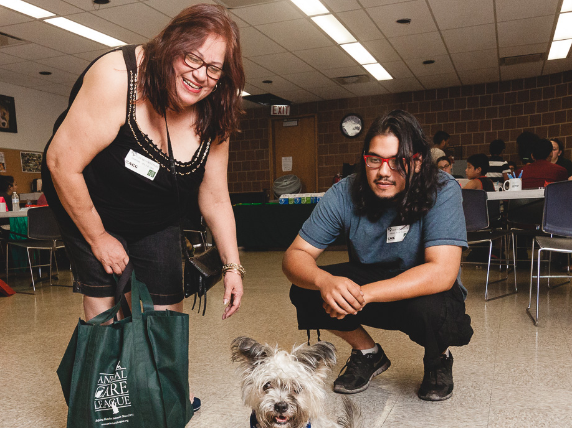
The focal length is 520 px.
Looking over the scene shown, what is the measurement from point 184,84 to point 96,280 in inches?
25.8

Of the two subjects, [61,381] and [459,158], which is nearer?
[61,381]

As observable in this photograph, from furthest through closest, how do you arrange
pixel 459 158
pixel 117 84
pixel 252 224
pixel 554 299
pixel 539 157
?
1. pixel 459 158
2. pixel 252 224
3. pixel 539 157
4. pixel 554 299
5. pixel 117 84

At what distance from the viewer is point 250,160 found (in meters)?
12.0

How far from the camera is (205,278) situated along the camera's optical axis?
164 centimetres

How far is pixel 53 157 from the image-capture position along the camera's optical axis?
4.59 ft

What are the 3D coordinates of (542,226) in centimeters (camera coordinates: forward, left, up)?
(325, -158, -8)

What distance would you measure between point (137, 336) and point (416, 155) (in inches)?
42.4

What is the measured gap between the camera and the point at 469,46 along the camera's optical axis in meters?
7.54

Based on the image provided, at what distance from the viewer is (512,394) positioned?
1.96m

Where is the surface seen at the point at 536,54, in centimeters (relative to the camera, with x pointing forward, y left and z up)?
(811, -379, 242)

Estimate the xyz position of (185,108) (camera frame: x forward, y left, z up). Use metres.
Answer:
(1.45, 0.28, 0.29)

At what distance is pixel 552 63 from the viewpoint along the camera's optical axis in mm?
8664

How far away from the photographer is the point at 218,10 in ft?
4.65

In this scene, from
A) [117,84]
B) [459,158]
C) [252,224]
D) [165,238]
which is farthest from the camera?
[459,158]

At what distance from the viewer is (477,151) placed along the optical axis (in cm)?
1025

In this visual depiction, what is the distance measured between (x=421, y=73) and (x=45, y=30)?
19.5 ft

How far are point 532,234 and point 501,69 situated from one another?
5.79 m

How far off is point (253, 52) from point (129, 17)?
2017 mm

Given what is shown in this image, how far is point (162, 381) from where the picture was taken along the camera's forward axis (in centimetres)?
148

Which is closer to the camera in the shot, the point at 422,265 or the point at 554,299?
the point at 422,265

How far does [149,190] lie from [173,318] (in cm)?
38
